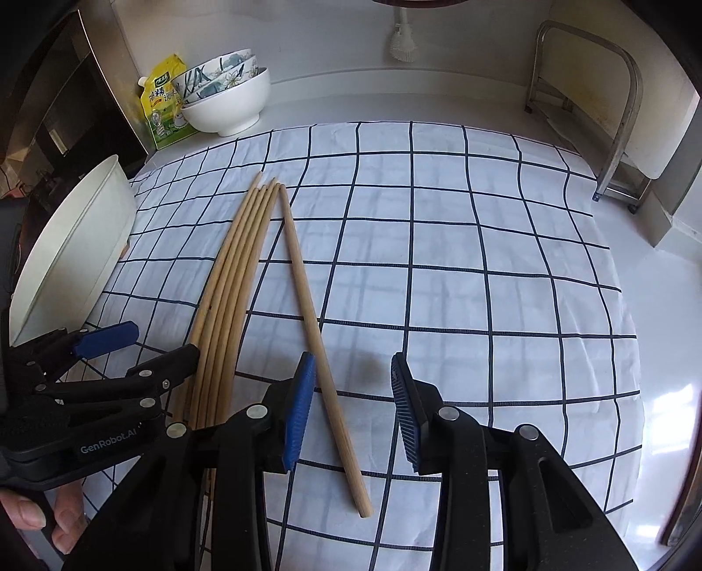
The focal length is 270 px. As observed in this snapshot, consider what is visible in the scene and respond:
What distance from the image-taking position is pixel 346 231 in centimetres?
18.1

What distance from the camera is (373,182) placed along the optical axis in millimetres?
203

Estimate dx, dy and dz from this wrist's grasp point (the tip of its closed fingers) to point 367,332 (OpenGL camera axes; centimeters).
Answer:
(0.7, 1.9, -1.6)

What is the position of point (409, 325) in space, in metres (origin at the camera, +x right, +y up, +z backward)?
(0.031, -0.014, -0.143)

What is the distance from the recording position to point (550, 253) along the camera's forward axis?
0.149m

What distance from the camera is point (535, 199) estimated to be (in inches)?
6.93

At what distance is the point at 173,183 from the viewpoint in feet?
0.844

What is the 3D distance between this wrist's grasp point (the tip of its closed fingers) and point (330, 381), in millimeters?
14

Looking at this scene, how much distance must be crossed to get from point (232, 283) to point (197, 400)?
0.079 m

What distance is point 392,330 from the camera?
0.470 feet

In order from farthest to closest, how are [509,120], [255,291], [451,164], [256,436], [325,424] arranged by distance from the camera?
[509,120] > [451,164] > [255,291] > [325,424] > [256,436]

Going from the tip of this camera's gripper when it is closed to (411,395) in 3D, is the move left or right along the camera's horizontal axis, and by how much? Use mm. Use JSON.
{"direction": "right", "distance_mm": 19}

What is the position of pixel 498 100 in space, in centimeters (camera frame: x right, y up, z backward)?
(21.9, 29.8, -27.8)

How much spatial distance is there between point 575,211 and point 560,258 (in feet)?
0.242

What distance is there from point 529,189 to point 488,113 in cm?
18.2

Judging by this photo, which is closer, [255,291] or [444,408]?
[444,408]

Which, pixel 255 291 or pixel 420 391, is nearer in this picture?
pixel 420 391

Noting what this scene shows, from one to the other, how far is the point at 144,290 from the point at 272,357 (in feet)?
0.485

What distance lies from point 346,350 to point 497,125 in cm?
32.2

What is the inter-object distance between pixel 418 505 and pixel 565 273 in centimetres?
16.6

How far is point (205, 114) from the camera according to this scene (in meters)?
0.247

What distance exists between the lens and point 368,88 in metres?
0.312

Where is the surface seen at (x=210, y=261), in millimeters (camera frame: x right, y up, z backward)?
(-109, 29, -186)

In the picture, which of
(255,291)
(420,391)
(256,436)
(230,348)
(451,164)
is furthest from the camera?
(451,164)

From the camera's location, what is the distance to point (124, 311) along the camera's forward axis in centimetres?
17.7

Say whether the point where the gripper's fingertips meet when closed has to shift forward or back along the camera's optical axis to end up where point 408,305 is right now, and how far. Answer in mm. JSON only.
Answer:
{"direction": "forward", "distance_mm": 20}
